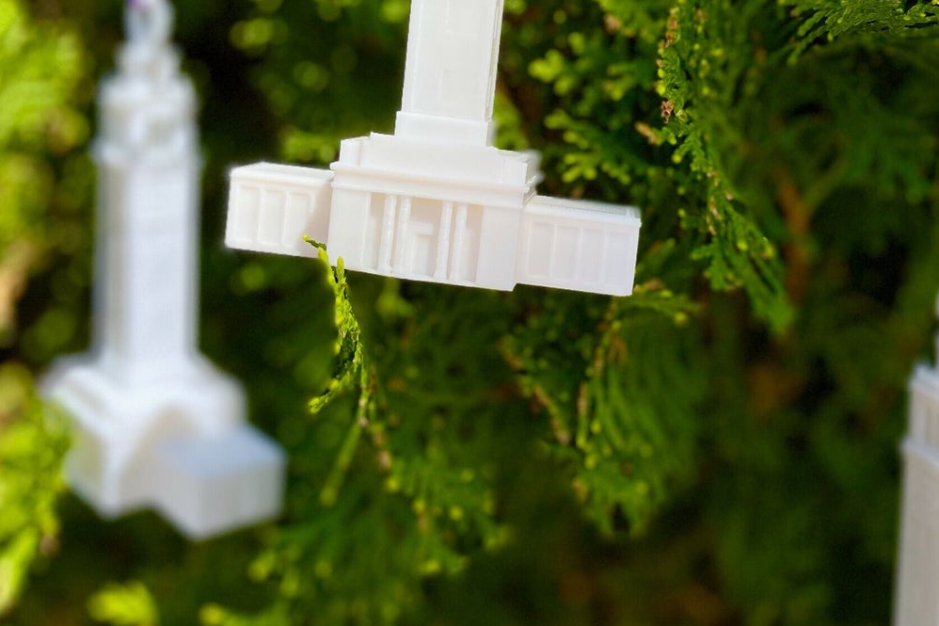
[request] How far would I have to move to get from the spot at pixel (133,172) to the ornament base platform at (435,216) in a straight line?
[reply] 132mm
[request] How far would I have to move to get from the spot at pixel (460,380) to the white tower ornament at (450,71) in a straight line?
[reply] 91mm
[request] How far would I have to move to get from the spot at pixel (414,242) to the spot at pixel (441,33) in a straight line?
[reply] 30mm
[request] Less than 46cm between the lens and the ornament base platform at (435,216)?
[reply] yes
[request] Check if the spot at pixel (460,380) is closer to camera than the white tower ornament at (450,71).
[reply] no
